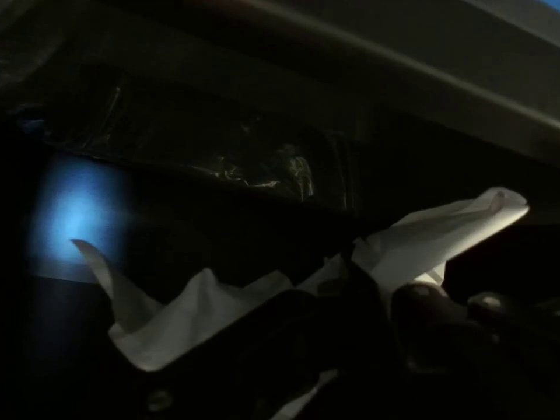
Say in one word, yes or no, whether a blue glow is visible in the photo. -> Yes
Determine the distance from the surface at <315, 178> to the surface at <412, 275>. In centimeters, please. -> 37.3 centimeters
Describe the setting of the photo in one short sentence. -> It is a dark, shadowy space with a smooth, dark grey edge running across the top.
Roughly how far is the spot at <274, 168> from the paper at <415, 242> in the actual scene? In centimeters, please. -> 35.1 centimeters
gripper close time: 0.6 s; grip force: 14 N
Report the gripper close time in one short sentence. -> The gripper close time is 0.6 s.
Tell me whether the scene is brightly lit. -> No, it's very dark.
